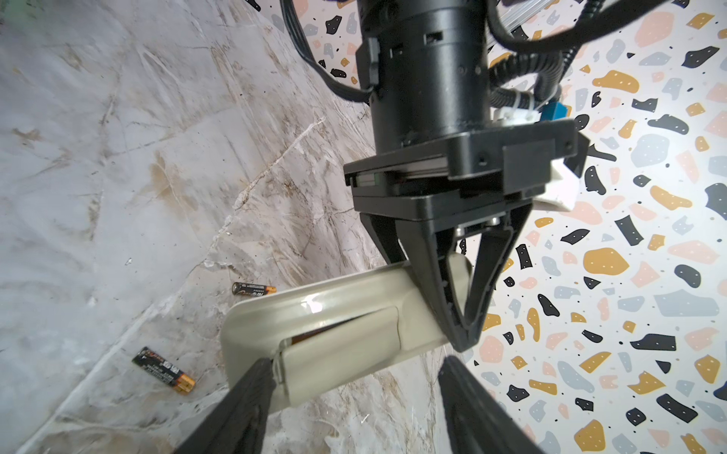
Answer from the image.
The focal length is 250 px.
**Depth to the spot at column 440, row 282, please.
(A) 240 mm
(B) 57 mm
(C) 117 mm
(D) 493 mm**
C

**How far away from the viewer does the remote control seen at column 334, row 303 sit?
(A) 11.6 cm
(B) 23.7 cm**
A

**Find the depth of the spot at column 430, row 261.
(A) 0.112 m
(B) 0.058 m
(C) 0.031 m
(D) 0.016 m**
A

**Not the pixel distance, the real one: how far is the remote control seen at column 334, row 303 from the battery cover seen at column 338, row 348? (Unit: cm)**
1.8 cm

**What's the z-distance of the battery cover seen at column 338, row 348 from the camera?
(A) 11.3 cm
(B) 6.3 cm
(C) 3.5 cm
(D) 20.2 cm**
A

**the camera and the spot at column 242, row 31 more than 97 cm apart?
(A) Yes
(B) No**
B

